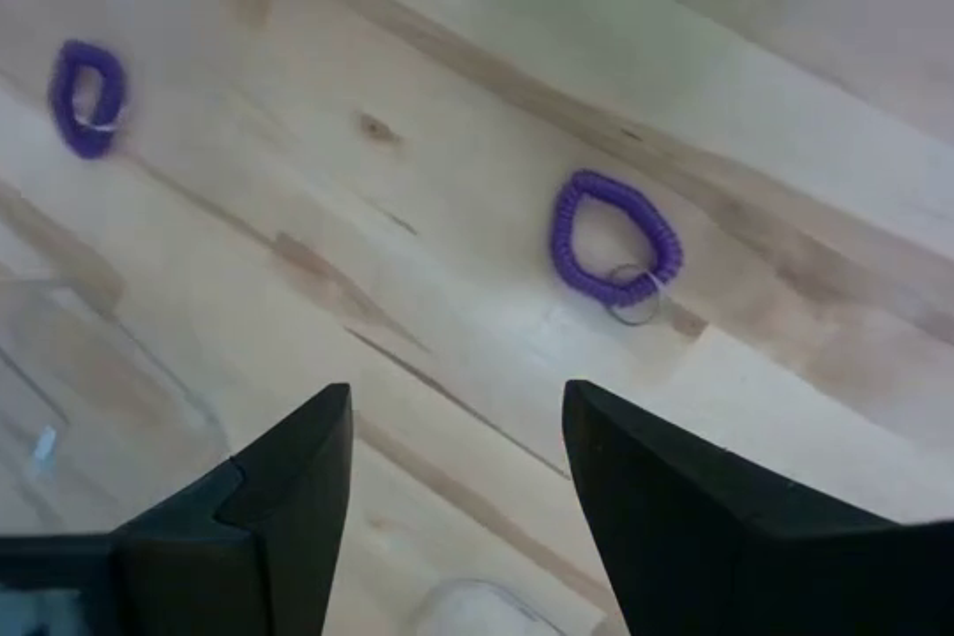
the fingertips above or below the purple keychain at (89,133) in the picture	below
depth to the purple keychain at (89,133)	28.5 cm
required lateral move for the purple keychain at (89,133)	left
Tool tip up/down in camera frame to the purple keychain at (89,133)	up
